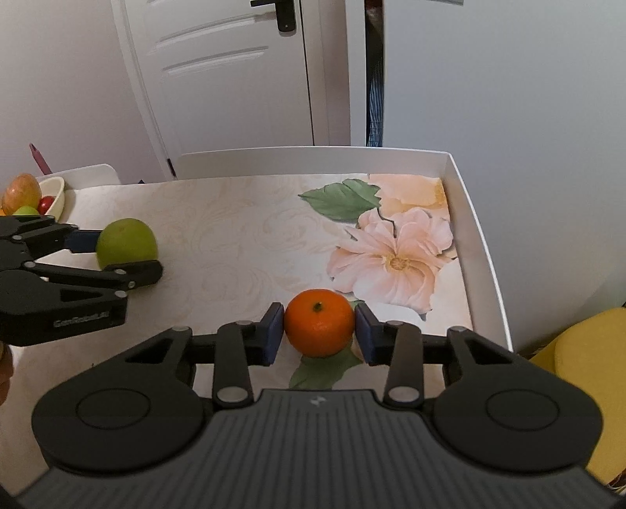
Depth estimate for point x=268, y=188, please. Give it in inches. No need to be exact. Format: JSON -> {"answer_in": 11}
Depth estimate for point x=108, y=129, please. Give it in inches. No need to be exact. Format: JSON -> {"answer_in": 37}
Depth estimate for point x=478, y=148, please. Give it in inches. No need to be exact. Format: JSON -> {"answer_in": 12}
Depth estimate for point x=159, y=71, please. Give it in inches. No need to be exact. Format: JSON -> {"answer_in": 38}
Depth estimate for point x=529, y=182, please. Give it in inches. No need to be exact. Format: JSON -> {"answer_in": 12}
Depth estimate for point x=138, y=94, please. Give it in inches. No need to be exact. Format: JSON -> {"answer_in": 41}
